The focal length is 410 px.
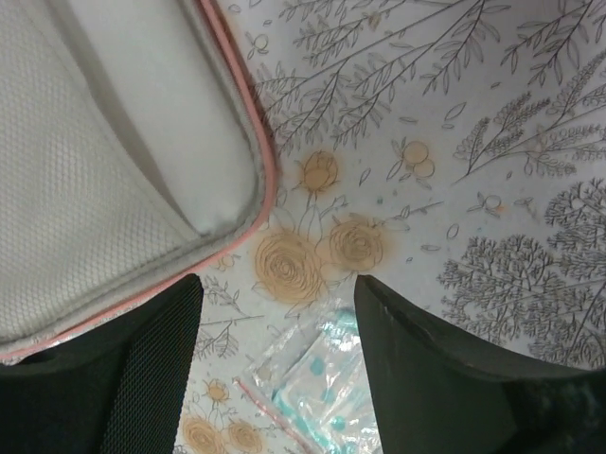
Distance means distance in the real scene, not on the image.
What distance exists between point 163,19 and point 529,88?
0.531 ft

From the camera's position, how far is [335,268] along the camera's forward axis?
0.208 meters

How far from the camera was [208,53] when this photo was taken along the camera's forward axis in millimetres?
195

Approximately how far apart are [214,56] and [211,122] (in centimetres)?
3.3

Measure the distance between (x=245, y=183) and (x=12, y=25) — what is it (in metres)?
0.141

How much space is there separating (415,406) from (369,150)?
0.395 feet

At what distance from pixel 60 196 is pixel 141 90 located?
0.071 m

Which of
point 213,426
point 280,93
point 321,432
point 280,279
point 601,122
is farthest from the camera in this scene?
point 213,426

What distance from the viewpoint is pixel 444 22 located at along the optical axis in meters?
0.156

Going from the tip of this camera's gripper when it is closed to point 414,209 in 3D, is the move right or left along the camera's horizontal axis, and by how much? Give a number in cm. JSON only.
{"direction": "right", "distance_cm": 5.8}

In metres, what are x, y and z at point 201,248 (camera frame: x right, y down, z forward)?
(-0.051, 0.011, 0.203)

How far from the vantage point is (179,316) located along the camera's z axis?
0.114 metres

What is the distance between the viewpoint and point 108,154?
0.200m

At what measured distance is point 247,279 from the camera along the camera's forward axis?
23.3 cm

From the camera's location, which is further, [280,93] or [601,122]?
[280,93]

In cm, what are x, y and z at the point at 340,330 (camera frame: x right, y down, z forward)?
(1.9, 5.5, 21.8)

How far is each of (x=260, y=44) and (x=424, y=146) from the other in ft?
0.284

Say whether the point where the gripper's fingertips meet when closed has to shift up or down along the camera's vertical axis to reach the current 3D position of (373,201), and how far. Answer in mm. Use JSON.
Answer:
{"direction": "up", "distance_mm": 31}

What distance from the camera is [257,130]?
19.4 centimetres

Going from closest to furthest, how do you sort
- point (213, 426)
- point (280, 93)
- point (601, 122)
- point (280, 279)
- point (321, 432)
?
point (601, 122) < point (280, 93) < point (280, 279) < point (321, 432) < point (213, 426)

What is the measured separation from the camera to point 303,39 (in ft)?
0.585

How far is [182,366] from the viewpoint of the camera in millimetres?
118

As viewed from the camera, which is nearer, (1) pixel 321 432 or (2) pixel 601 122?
(2) pixel 601 122

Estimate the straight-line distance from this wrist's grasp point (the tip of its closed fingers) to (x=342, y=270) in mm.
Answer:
65

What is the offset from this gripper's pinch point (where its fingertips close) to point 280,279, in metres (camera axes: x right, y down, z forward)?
(-0.003, 0.009, 0.075)

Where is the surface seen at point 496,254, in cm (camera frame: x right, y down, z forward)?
(8.1, 1.2, 17.6)

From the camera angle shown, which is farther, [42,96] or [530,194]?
[42,96]
